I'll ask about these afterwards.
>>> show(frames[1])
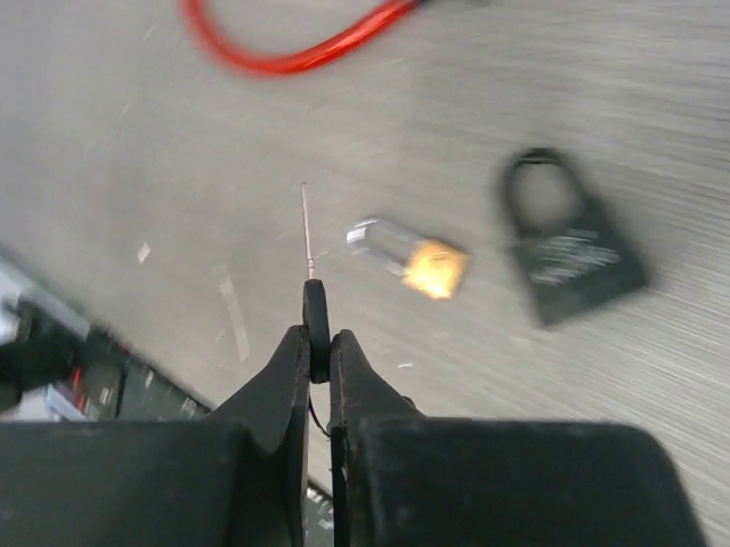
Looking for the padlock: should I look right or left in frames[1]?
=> right
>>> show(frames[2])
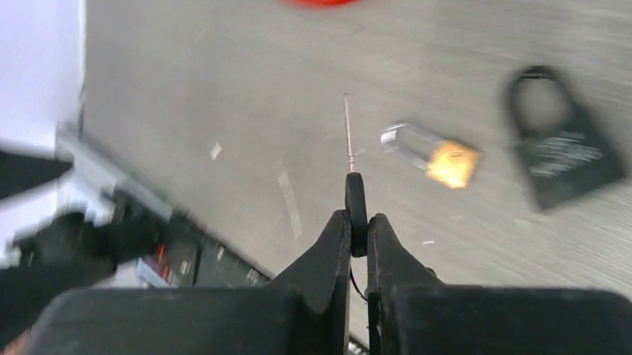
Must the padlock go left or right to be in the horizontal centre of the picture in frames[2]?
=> left
